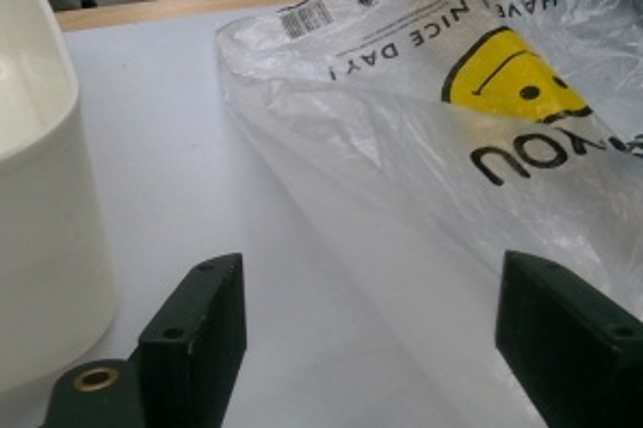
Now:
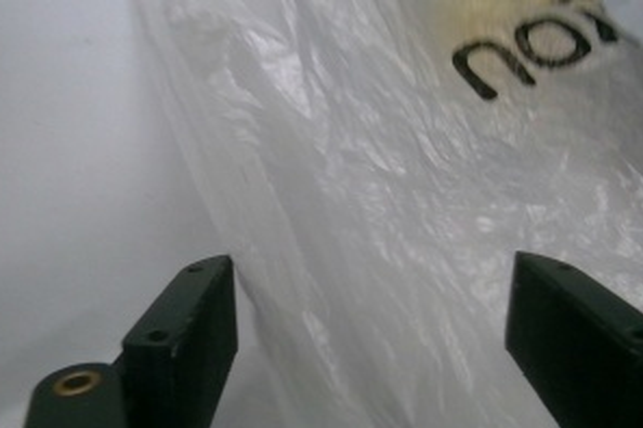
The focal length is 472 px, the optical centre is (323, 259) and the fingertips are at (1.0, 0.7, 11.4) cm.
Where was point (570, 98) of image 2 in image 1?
[554, 188]
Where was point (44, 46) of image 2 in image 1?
[164, 150]
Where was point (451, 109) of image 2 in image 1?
[473, 188]
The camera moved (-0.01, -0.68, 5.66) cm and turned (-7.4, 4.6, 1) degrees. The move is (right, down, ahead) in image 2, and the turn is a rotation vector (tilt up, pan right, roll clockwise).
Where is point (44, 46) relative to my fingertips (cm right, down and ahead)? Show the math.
Same point in image 1: (164, 150)
Lens distortion: small
With the camera's turn undone = (164, 150) rotated by (7.4, -4.6, -1) degrees = (110, 82)
Disparity in x = 110 - 44 = 66 px
Pixels from centre = 110 - 323 = -213 px
Depth = (focal length * move right - pixels from centre * move ahead) / disparity = (472 * (-0.01) - (-213) * 5.66) / 66 = (-4.72 - (-1205.58)) / 66 = 1200.86 / 66 = 18.2 cm
Right of the camera: about -10.9 cm
Down from the camera: about -8.4 cm
Offset = (right, down, depth) - fingertips = (-10.9, -8.4, 18.2) - (1.0, 0.7, 11.4) = (-11.9, -9.1, 6.8) cm
Between the fingers? no
